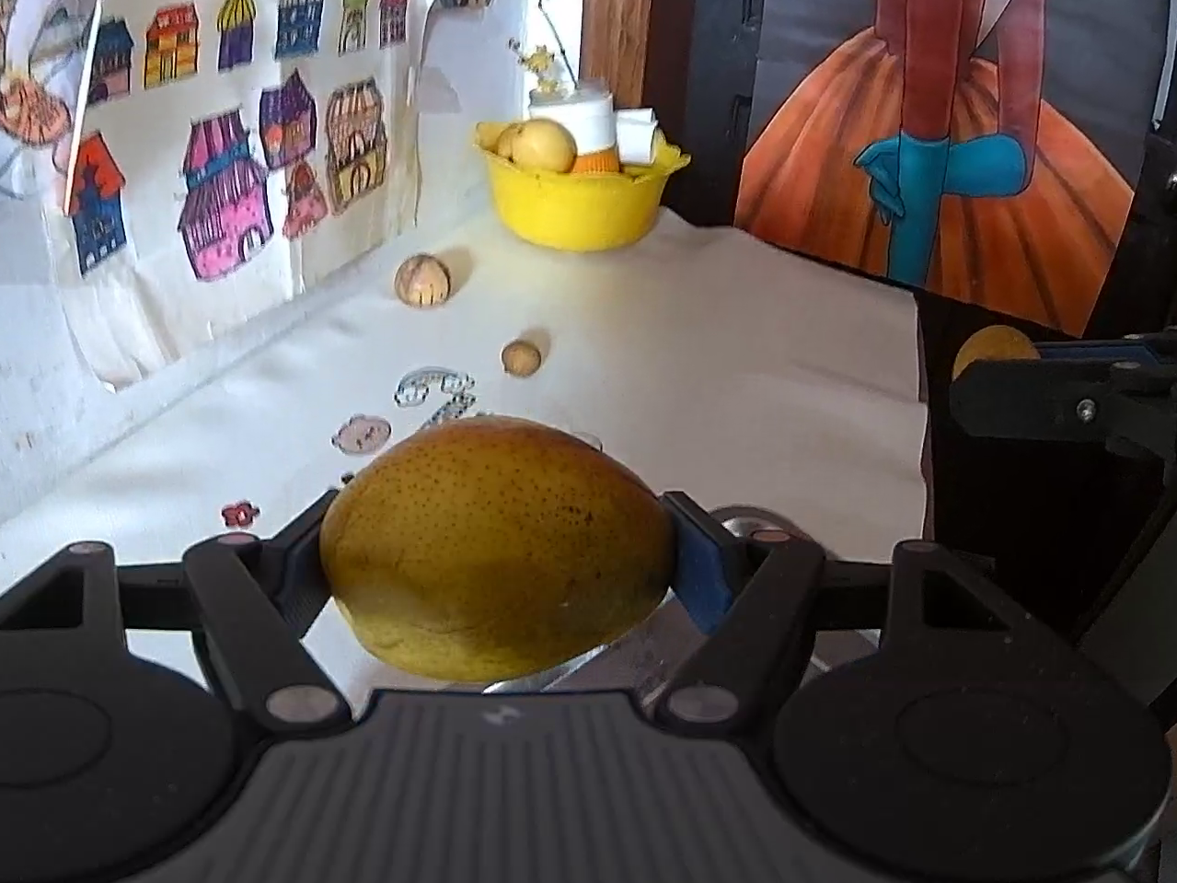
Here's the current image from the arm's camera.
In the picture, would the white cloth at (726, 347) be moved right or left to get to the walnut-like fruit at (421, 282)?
left

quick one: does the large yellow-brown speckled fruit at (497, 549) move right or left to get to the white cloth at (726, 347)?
right

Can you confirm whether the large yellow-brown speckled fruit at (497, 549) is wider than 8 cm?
No

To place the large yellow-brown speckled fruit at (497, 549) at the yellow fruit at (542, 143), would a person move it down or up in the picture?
up

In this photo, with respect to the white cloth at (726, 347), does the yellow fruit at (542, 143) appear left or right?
left

